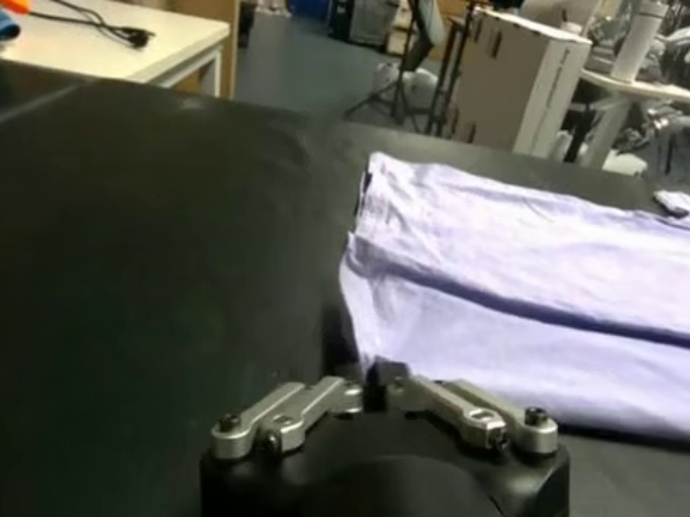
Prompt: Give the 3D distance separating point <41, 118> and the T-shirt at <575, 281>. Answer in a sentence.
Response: Taking depth into account, point <41, 118> and the T-shirt at <575, 281> are 477 mm apart.

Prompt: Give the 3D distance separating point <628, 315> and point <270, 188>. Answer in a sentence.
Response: Taking depth into account, point <628, 315> and point <270, 188> are 279 mm apart.

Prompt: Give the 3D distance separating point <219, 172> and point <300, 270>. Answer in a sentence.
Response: Taking depth into account, point <219, 172> and point <300, 270> are 149 mm apart.

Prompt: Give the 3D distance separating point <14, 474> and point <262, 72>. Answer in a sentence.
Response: Taking depth into account, point <14, 474> and point <262, 72> are 4192 mm apart.

